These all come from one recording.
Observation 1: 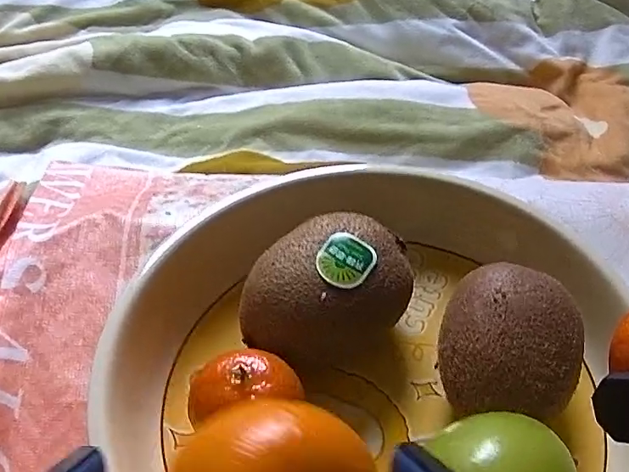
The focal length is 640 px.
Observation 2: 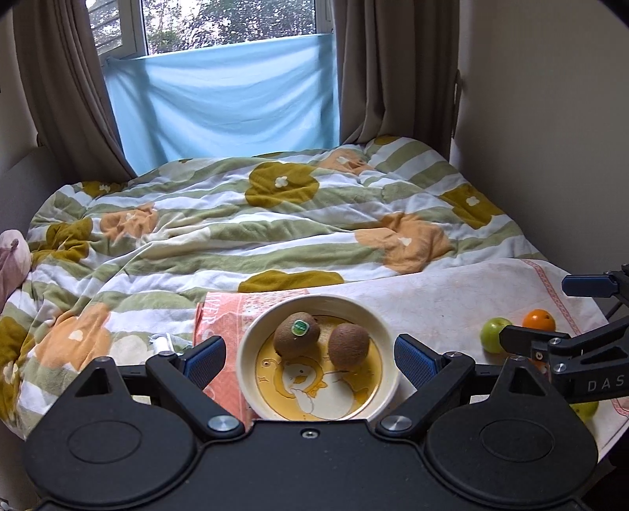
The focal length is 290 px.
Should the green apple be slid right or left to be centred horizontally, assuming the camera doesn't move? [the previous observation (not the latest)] Left
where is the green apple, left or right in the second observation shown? Right
